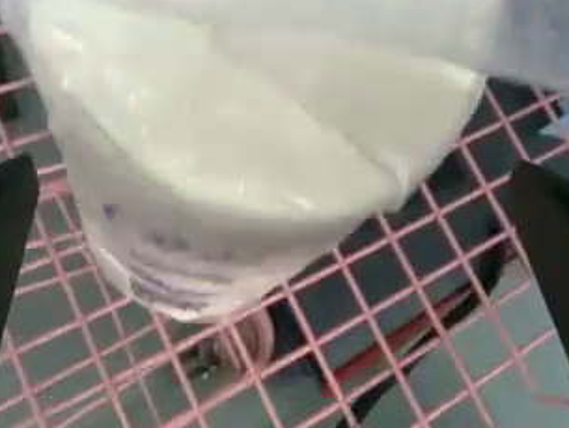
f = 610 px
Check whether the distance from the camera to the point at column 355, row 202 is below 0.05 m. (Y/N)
N
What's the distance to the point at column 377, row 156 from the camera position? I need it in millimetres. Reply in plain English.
The point at column 377, row 156 is at a depth of 95 mm.
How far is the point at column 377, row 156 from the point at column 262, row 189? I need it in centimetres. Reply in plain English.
The 3D distance between the point at column 377, row 156 and the point at column 262, row 189 comes to 2 cm.
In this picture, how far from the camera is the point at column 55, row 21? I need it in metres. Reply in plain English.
The estimated depth of the point at column 55, row 21 from the camera is 0.08 m.
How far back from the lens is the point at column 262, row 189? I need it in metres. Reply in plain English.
From where the picture was taken, the point at column 262, row 189 is about 0.09 m away.
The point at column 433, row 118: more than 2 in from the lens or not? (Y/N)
Y
